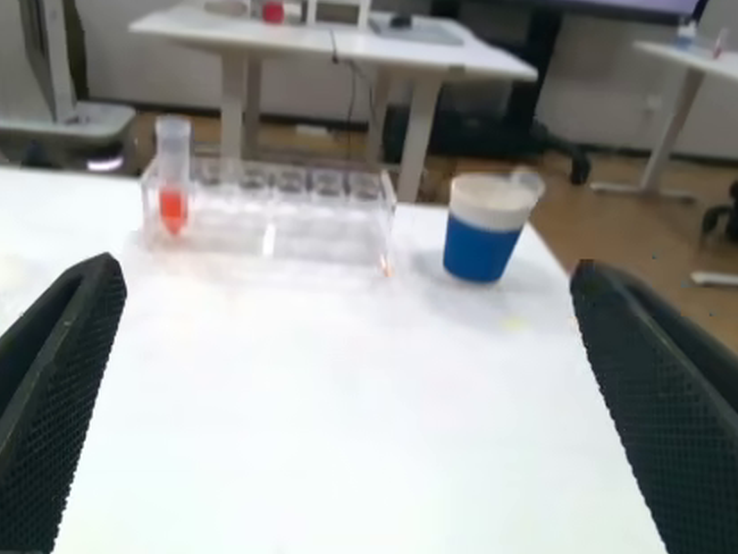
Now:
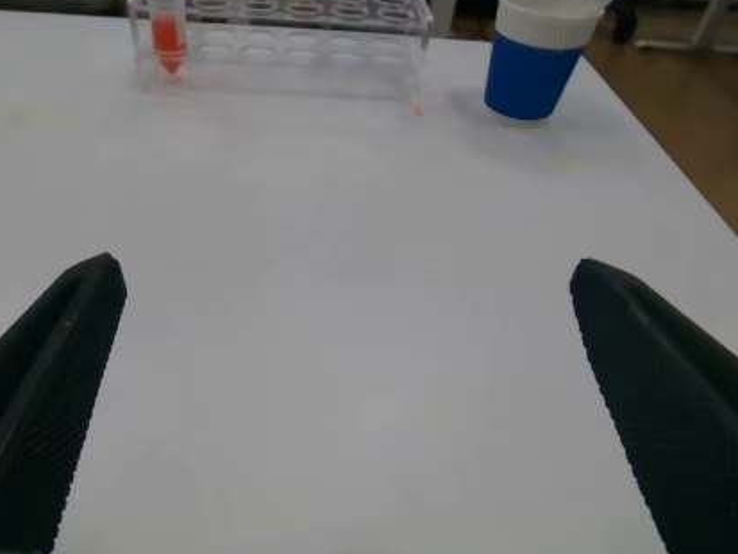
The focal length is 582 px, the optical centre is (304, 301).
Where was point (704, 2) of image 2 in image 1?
[648, 152]
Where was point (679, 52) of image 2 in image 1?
[630, 194]
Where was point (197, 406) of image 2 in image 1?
[188, 548]
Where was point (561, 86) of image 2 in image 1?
[506, 258]
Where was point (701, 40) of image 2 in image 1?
[648, 184]
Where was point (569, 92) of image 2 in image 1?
[513, 261]
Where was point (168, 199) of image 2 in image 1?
[168, 352]
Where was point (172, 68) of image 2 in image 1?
[174, 231]
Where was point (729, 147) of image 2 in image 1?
[681, 282]
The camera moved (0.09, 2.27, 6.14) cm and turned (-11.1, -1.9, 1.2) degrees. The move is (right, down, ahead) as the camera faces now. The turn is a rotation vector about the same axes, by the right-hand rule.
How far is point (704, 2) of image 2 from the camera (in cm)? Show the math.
Same point in image 1: (648, 152)
Lens distortion: small
Without the rotation = (648, 152) rotated by (11.1, 1.9, -1.2) degrees = (697, 11)
Disparity in y = 11 - 2 = 9 px, too small to triangulate
Depth by eye ≈ 321.5 cm
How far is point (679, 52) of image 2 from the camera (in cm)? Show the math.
Same point in image 1: (630, 194)
Lens distortion: small
Without the rotation = (630, 194) rotated by (11.1, 1.9, -1.2) degrees = (673, 60)
Disparity in y = 60 - 52 = 8 px, too small to triangulate
Depth by eye ≈ 271.6 cm
